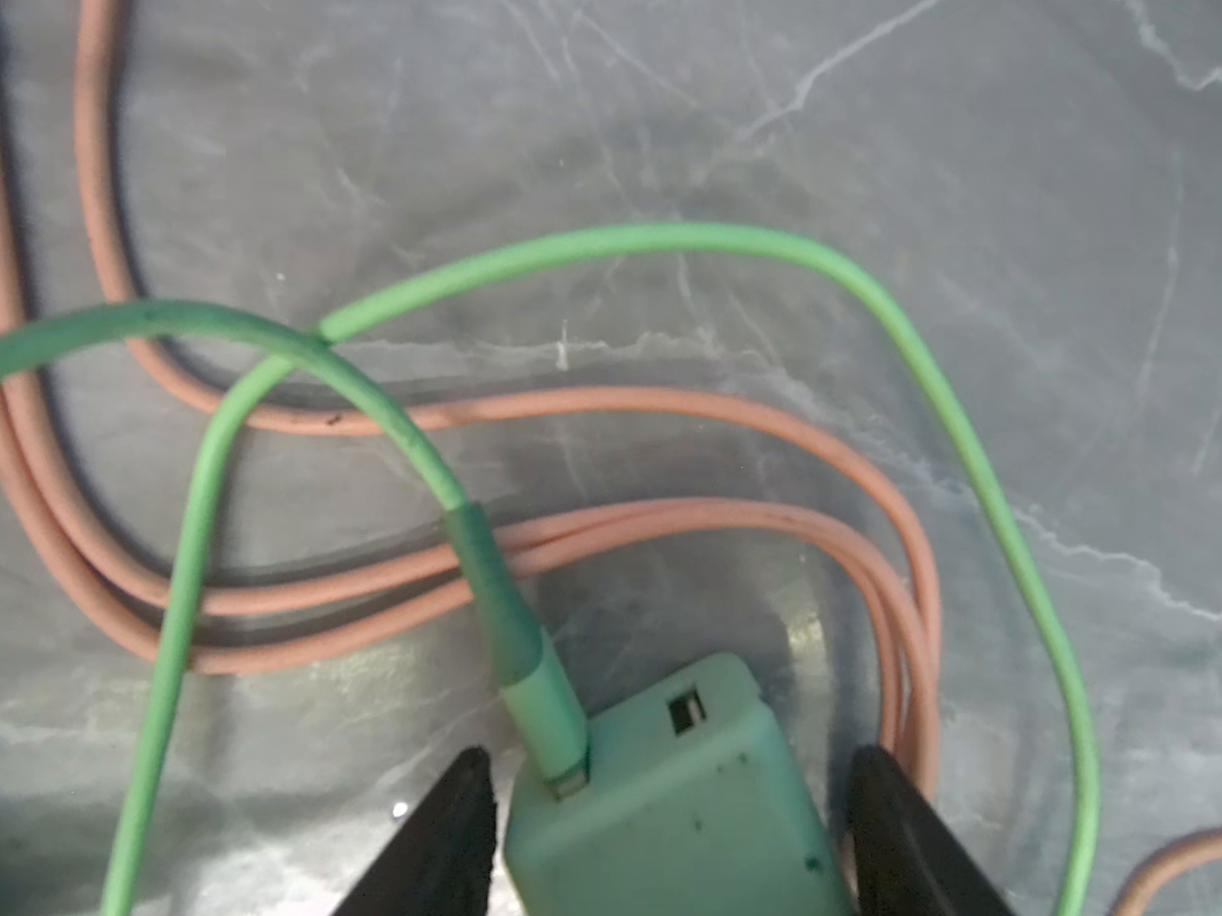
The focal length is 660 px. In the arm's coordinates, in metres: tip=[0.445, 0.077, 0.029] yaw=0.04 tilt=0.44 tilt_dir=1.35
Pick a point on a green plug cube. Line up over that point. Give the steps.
Green plug cube: at (670, 844)
Spot straight below the gripper: (663, 779)
Offset right in the picture ≈ 0.000 m
Offset up in the picture ≈ -0.004 m
Picture right, in the arm's axes = (cos(yaw), sin(yaw)) = (cos(0.04), sin(0.04)) = (0.999, 0.040)
Picture up, in the arm's axes = (-sin(yaw), cos(yaw)) = (-0.040, 0.999)
Move = offset right × picture right + offset up × picture up = 0.000 × (0.999, 0.040) + (-0.004) × (-0.040, 0.999) = (0.000, -0.004) m
Goal = tip + move = (0.445, 0.077) + (0.000, -0.004) = (0.445, 0.073) m
Length of the move = √(0.000² + (-0.004)²) = 0.004 m
Lined up before moving (within 0.02 m)? 0.004 < 0.02, so yes
